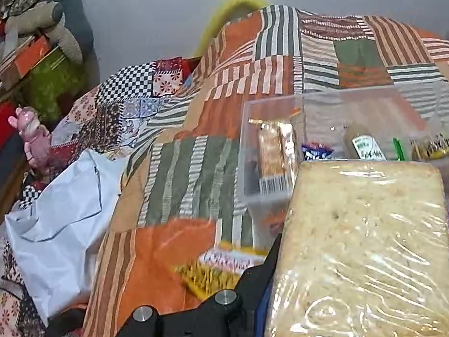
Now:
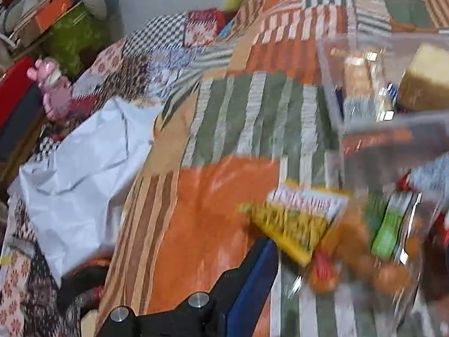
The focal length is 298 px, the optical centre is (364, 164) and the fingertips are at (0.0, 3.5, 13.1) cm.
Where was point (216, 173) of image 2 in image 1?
[164, 232]
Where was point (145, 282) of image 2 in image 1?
[112, 327]
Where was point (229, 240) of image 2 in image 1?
[171, 293]
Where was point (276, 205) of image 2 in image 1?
[205, 265]
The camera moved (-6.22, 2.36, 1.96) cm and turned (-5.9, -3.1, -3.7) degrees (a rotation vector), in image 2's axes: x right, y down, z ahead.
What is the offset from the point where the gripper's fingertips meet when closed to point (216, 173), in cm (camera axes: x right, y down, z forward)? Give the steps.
Match in image 1: (164, 232)
Lens distortion: too large to triangulate
Depth ≈ 25.2 cm
Right of the camera ≈ -13.7 cm
Down from the camera ≈ 0.9 cm
From the fingertips = (right, down, depth) - fingertips = (-13.7, 0.9, 25.2) - (0.0, 3.5, 13.1) = (-13.7, -2.6, 12.1) cm
Between the fingers? no
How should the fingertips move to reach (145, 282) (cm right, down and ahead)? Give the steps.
Match in image 1: (112, 327)
Lens distortion: too large to triangulate
Depth ≈ 18.7 cm
Right of the camera ≈ -18.6 cm
Down from the camera ≈ 10.0 cm
From the fingertips = (right, down, depth) - fingertips = (-18.6, 10.0, 18.7) - (0.0, 3.5, 13.1) = (-18.6, 6.5, 5.6) cm
Between the fingers? no
